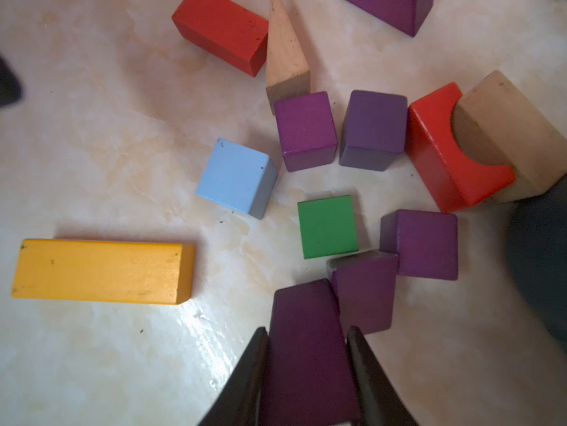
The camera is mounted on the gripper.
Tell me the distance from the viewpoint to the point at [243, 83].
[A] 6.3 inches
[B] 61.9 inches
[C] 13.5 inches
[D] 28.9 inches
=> A
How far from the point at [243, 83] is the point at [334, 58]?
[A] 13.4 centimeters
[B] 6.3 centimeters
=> B
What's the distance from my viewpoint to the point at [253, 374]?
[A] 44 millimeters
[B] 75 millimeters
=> B
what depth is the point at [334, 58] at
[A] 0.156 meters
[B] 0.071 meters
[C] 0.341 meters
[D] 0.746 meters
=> A
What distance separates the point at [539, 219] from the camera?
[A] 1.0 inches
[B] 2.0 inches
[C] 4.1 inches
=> C
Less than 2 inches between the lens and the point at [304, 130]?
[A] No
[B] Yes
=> A
